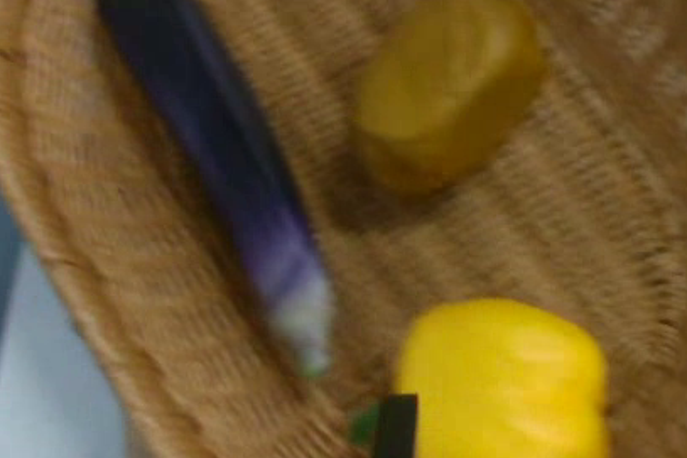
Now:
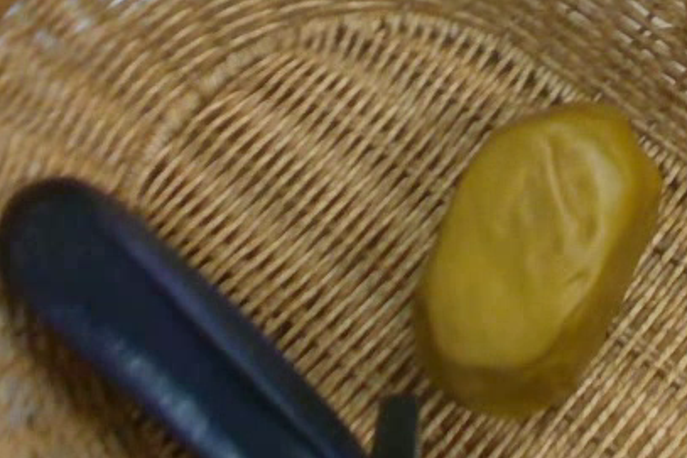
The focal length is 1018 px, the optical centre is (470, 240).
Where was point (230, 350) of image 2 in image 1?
[227, 96]
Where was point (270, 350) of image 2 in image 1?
[259, 115]
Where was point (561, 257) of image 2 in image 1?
[449, 83]
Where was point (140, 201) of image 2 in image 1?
out of view
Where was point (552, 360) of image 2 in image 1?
[424, 148]
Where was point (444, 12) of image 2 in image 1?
out of view
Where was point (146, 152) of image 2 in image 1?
out of view
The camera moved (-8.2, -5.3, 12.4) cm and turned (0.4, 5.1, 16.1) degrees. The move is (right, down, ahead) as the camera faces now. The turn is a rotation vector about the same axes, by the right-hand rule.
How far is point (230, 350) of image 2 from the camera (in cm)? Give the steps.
Same point in image 1: (227, 96)
Lens distortion: small
Corrected for the turn = (227, 96) rotated by (-0.4, -5.1, -16.1) degrees = (100, 187)
Parallax in y = 187 − 350 = -163 px
Pixels from centre = 187 − 240 = -53 px
Depth = (focal length × move down − pixels from centre × move ahead) ÷ parallax = (1018 × (-5.3) − (-53) × 12.4) ÷ (-163) = (-5395.4 − (-657.2)) ÷ (-163) = -4738.2 ÷ (-163) = 29.1 cm
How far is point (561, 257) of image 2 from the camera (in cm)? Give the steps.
Same point in image 1: (449, 83)
Lens distortion: small
Corrected for the turn = (449, 83) rotated by (-0.4, -5.1, -16.1) degrees = (317, 114)
Parallax in x = 317 − 561 = -244 px
Pixels from centre = 317 − 470 = -153 px
Depth = (focal length × move right − pixels from centre × move ahead) ÷ parallax = (1018 × (-8.2) − (-153) × 12.4) ÷ (-244) = (-8347.6 − (-1897.2)) ÷ (-244) = -6450.4 ÷ (-244) = 26.4 cm
